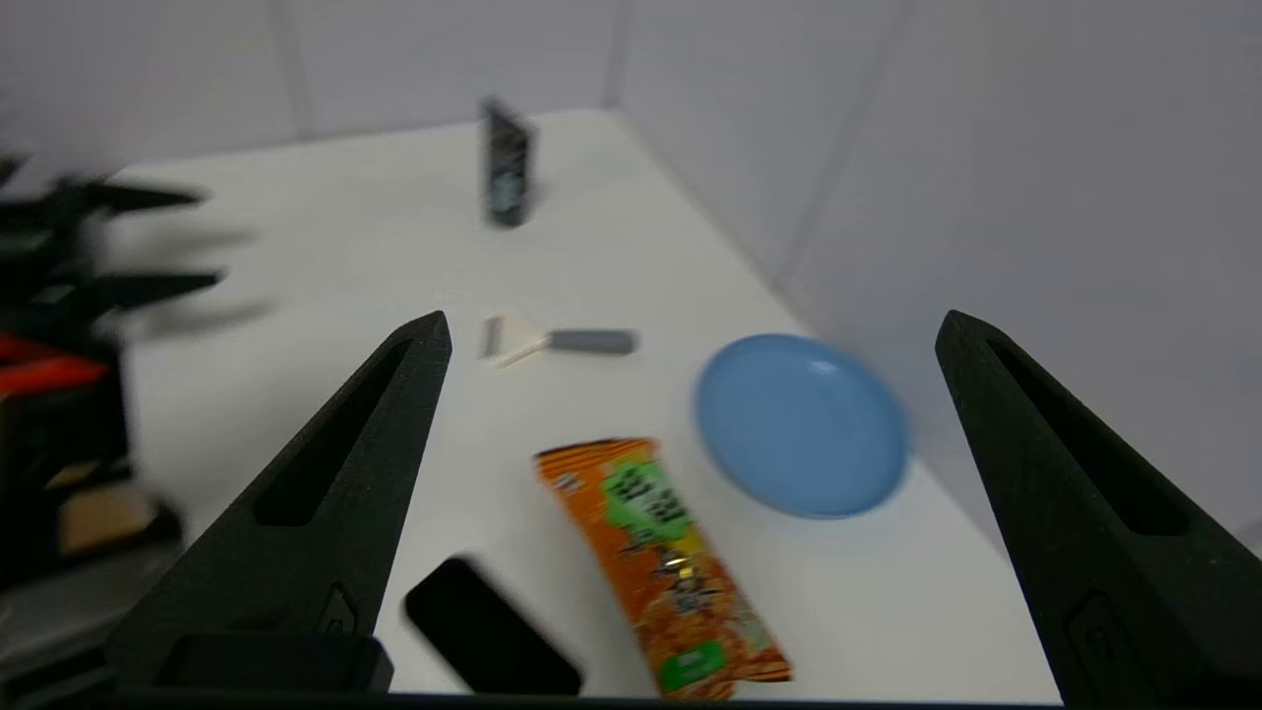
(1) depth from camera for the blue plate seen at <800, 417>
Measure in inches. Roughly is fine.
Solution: Close to 24 inches.
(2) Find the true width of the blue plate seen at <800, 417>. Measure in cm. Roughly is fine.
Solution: It's about 20 centimeters across.
